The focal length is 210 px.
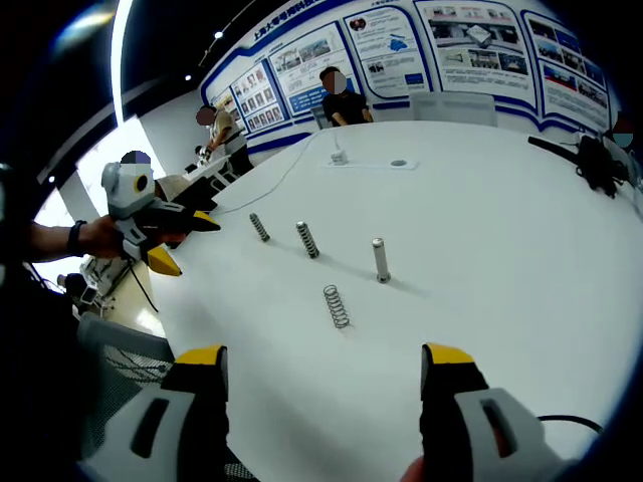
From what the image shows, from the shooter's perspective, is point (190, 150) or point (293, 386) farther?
point (190, 150)

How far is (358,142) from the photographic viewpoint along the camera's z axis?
2.324 feet

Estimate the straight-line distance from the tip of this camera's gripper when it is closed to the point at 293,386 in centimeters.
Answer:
9.3

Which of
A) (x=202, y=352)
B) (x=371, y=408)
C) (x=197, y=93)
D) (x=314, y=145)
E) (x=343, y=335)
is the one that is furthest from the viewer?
(x=197, y=93)

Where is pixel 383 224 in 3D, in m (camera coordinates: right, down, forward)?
(0.089, -0.038, 0.316)

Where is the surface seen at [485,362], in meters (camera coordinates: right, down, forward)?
(0.144, 0.101, 0.129)

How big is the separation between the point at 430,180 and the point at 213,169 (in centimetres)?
213.8

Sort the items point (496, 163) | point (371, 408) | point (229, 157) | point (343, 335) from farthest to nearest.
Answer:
point (229, 157)
point (496, 163)
point (343, 335)
point (371, 408)

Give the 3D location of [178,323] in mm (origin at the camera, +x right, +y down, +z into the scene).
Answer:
(-254, 129, 284)

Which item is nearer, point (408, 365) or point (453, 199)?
point (408, 365)

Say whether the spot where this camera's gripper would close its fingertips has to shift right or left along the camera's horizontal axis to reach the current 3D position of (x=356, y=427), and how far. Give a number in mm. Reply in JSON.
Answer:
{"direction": "right", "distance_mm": 22}

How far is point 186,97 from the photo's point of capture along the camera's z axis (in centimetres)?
303.8

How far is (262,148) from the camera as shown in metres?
3.371

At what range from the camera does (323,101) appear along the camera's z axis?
1662 millimetres

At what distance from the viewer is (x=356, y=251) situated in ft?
0.950

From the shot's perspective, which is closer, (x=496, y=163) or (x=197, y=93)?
(x=496, y=163)

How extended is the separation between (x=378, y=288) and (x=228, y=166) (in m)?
2.447

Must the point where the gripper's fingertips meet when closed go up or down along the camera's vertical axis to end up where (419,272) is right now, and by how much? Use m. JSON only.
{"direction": "up", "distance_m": 0.034}

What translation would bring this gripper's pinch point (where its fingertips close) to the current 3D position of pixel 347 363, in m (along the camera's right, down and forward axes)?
(0.016, 0.046, 0.054)

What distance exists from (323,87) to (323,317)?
265.8cm

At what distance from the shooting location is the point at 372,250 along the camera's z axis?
0.923 feet

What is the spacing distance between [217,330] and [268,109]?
3386 mm

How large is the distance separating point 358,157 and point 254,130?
343.4 centimetres

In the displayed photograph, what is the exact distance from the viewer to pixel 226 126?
191.2 cm

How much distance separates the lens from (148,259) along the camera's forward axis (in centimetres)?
18.1

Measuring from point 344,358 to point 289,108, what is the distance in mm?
3131

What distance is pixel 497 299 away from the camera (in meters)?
0.165
